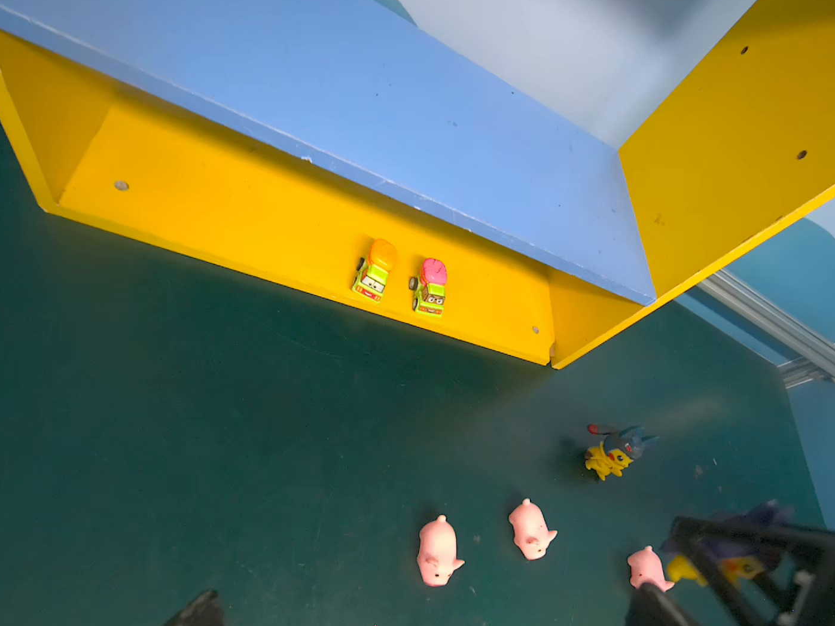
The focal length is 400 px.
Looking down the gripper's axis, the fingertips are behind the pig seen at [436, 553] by 16 cm.
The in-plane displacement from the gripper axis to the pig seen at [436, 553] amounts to 1 cm to the right and 17 cm down.
